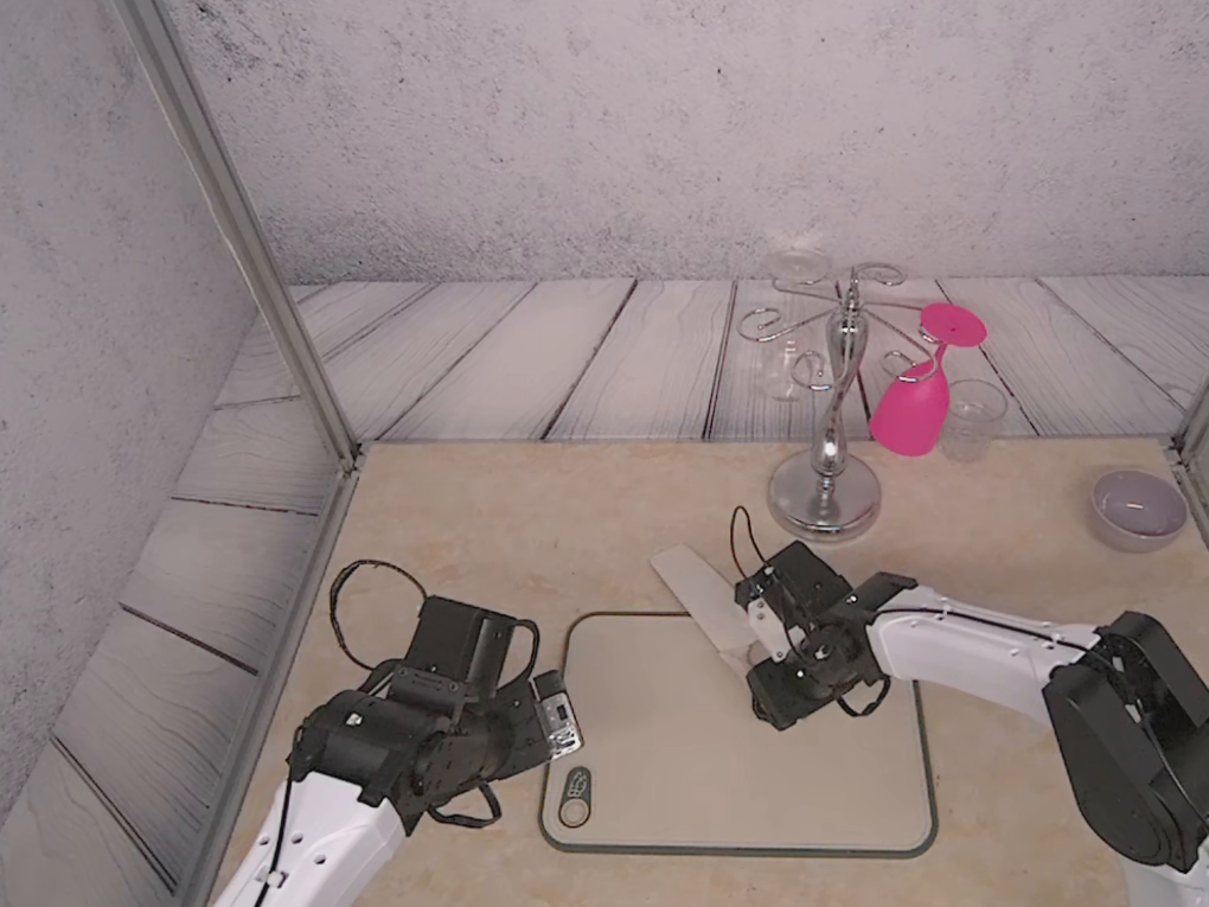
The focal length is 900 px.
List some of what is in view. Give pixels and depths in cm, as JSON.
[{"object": "pink plastic wine glass", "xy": [909, 416], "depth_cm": 105.0}, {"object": "lilac small bowl", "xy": [1133, 510], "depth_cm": 111.5}, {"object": "clear plastic cup", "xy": [976, 406], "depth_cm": 122.1}, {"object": "silver glass holder stand", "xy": [861, 323], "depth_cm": 96.1}]
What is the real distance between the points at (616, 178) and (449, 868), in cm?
73.9
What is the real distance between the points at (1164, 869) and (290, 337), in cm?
107.2
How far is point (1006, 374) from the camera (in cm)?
119.3
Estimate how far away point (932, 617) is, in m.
0.66
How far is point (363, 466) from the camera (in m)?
1.24
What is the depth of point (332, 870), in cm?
47.1
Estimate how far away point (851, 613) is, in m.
0.71
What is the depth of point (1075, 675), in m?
0.54
